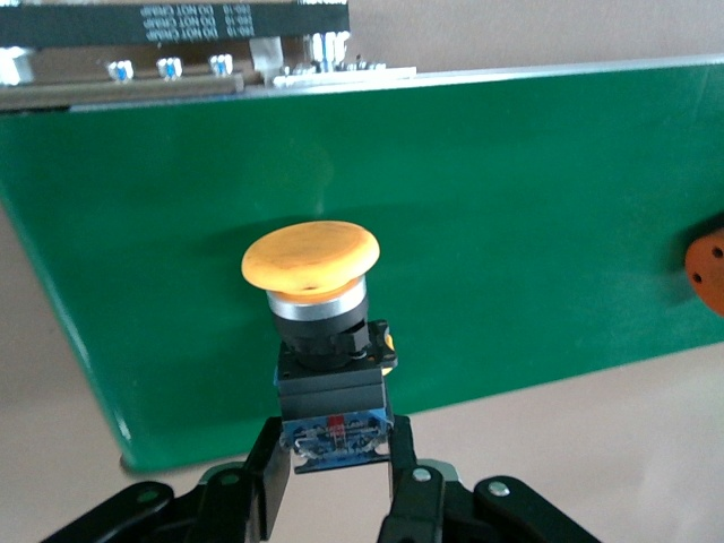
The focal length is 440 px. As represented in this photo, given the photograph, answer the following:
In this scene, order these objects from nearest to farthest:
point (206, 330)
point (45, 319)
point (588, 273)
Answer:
point (206, 330) → point (588, 273) → point (45, 319)

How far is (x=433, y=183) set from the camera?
0.527 ft

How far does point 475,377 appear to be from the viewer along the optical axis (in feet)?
0.688

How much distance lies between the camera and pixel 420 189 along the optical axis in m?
0.160

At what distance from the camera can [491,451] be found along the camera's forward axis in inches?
14.45

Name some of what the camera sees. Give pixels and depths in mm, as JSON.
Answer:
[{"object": "yellow-capped button", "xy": [315, 258], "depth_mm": 124}]

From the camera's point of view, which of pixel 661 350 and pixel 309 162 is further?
pixel 661 350

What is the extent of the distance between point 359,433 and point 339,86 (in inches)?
4.38

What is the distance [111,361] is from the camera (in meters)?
0.165

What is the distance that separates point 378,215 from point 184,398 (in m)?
0.108

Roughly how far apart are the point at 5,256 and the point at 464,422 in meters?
0.306

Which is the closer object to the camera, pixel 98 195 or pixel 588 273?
pixel 98 195

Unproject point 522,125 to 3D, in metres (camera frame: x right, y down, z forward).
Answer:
(0.057, -0.055, 0.159)

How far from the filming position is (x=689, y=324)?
23.0 cm

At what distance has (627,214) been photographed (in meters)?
0.189

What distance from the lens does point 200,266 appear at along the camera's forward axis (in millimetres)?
155

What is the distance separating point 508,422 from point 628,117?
25.9 centimetres

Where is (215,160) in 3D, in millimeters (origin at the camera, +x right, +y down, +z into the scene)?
(-48, -37, 140)
